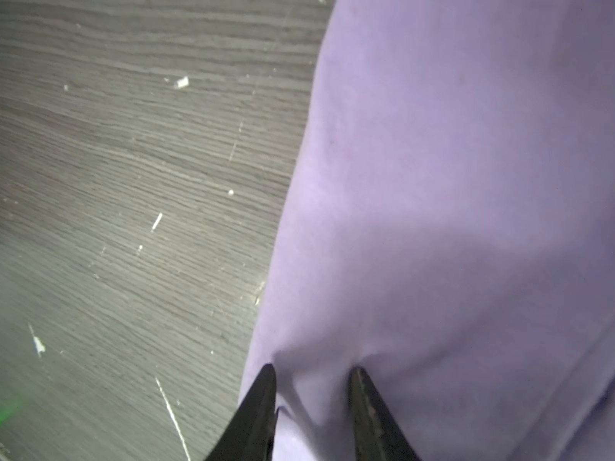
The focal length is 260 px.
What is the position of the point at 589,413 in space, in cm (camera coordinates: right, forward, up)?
(8.2, 7.2, -5.0)

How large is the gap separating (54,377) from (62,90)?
15.8 cm

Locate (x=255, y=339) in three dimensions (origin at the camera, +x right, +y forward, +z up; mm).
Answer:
(-21, 106, -42)

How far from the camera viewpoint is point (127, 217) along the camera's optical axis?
0.421ft

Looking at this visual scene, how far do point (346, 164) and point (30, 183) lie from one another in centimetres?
18.1

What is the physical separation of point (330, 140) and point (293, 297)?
5.4 centimetres

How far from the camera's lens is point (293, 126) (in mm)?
95

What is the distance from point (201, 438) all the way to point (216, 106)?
144 mm

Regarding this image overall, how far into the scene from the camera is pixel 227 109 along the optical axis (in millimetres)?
104

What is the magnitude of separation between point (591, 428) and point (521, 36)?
0.106m

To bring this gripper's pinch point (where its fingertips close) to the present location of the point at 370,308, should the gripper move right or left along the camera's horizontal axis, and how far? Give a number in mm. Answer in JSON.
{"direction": "right", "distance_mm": 20}

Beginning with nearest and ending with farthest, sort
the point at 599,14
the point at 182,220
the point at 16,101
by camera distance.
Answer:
the point at 599,14, the point at 182,220, the point at 16,101

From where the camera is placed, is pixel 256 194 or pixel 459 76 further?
pixel 256 194

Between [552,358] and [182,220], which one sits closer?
[552,358]

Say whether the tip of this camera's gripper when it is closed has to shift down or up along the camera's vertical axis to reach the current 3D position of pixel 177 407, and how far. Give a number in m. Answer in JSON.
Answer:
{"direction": "down", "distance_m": 0.032}

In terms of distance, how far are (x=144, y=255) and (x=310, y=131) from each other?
9.7 centimetres

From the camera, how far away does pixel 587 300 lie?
6.9 cm

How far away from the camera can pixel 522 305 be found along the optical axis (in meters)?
0.074

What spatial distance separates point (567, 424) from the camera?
0.074 m

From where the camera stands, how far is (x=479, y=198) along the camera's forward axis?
2.95 inches

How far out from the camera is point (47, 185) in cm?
14.6

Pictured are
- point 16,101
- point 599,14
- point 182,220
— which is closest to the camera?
point 599,14

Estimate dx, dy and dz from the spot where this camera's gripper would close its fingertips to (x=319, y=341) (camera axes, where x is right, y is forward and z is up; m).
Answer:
(0.003, -0.002, 0.014)

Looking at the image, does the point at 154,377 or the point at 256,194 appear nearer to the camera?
the point at 256,194

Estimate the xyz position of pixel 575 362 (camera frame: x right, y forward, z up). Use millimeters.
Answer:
(77, 72, -36)

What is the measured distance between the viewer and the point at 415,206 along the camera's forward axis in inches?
3.20

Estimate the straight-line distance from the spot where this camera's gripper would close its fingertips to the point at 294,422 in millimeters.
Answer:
17
